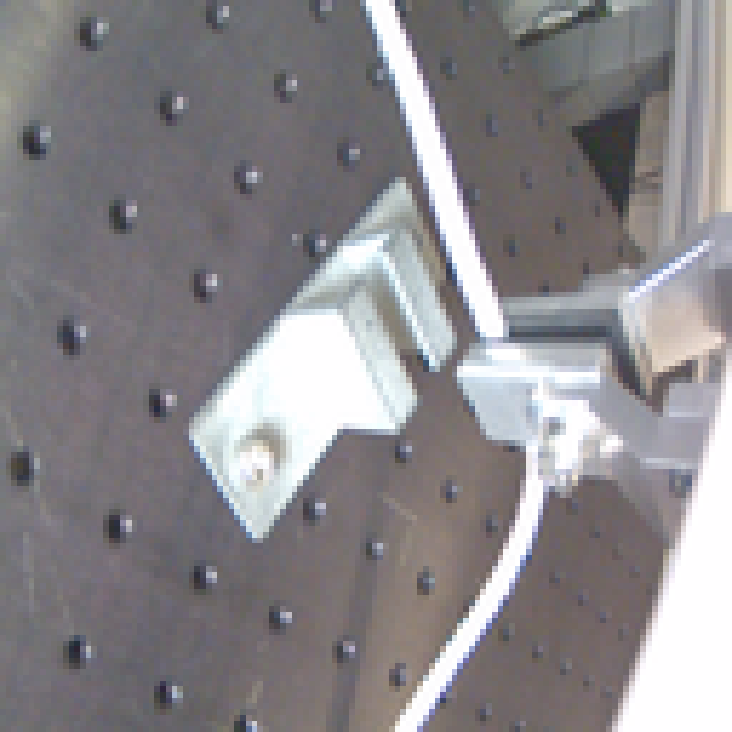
Tell me the distance from the viewpoint to pixel column 305, row 334. Tell me briefly. -> 5.9 inches, roughly.
Q: distance between pixel column 614, row 586 and the bolted angle bracket at pixel column 317, row 357? Tell me briefly. -> The distance is about 7.8 inches.
Estimate the camera's range to the bolted angle bracket at pixel column 317, row 357. Tell me briefly. -> Somewhere near 6.1 inches.
